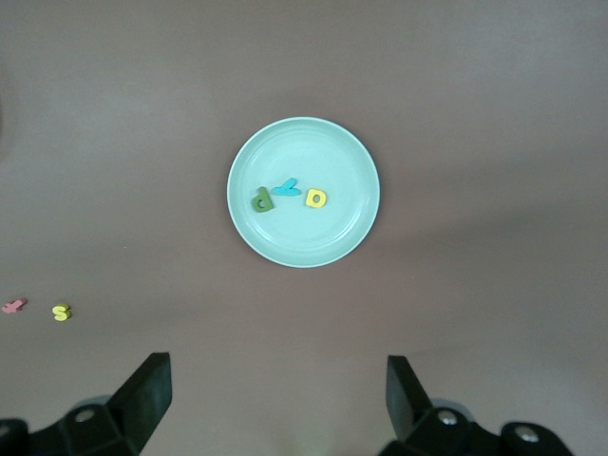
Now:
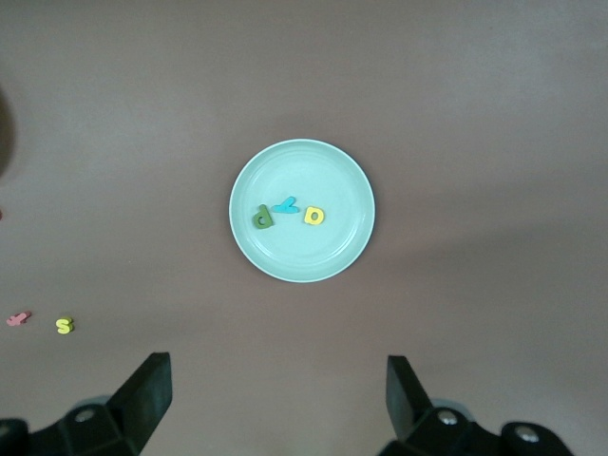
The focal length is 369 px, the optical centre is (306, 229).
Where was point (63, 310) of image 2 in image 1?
[59, 296]
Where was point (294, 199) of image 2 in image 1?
[294, 181]
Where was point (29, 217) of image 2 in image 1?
[20, 201]
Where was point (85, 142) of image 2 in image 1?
[73, 122]
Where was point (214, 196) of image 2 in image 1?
[211, 178]
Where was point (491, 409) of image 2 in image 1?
[495, 394]
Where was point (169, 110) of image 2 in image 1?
[162, 87]
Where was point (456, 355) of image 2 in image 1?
[462, 340]
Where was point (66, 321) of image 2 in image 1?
[63, 308]
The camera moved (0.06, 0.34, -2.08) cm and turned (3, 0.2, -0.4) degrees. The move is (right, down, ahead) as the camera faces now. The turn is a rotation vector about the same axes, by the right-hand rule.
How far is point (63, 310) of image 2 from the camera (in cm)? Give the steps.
Same point in image 1: (59, 296)
Lens distortion: small
Without the rotation = (59, 296) rotated by (-3, -0.2, 0.4) degrees = (54, 315)
Disparity in x = 54 − 63 = -9 px, too small to triangulate
Estimated depth ≈ 56.3 cm
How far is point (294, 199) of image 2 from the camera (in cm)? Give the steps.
Same point in image 1: (294, 181)
Lens distortion: small
Without the rotation = (294, 181) rotated by (-3, -0.2, 0.4) degrees = (293, 200)
Disparity in x = 293 − 294 = -1 px, too small to triangulate
Estimated depth ≈ 51.7 cm
